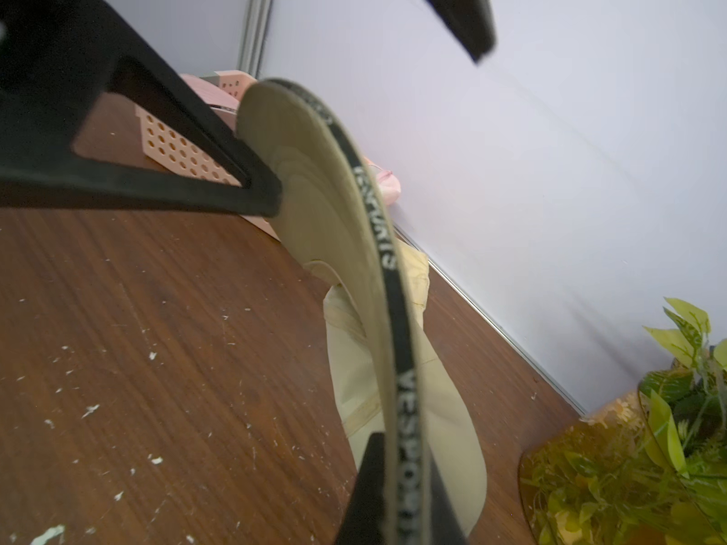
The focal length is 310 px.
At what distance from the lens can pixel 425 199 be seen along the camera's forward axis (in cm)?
55.9

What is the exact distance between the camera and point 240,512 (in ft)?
0.776

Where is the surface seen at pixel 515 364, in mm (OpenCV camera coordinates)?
(267, 150, 516)

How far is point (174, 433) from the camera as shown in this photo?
9.87 inches

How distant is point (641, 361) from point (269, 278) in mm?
534

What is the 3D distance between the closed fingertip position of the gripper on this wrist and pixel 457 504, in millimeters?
37

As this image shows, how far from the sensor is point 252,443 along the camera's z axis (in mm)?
270

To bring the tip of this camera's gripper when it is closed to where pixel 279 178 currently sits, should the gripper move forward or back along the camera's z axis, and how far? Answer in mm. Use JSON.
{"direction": "forward", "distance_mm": 31}

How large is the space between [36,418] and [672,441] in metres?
0.497

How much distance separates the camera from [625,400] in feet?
0.994

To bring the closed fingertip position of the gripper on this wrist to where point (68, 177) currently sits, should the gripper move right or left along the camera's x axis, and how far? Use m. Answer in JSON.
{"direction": "left", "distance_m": 0.086}

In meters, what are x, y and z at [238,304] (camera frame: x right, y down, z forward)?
(-0.138, 0.034, 0.353)

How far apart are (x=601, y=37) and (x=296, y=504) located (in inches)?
22.78

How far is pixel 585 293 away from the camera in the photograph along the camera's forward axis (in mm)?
438

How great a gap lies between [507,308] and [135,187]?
535mm

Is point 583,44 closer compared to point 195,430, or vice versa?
point 195,430

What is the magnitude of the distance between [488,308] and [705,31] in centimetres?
40.8

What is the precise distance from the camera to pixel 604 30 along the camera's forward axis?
0.355 metres

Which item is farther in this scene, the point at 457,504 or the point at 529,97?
the point at 529,97

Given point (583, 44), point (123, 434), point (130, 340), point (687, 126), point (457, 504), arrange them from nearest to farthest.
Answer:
point (457, 504) → point (123, 434) → point (130, 340) → point (687, 126) → point (583, 44)

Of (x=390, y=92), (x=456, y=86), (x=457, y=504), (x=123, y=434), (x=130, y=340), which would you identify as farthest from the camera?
(x=390, y=92)

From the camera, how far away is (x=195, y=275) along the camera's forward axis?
0.353m

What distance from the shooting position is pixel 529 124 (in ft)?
1.411

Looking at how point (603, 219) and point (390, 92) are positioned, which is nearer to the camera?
point (603, 219)

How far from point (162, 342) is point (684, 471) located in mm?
464

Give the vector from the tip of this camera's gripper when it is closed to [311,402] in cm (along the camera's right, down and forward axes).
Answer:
(-5.9, 7.3, 22.2)

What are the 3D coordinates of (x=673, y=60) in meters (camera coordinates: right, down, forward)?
(0.356, -0.228, 0.327)
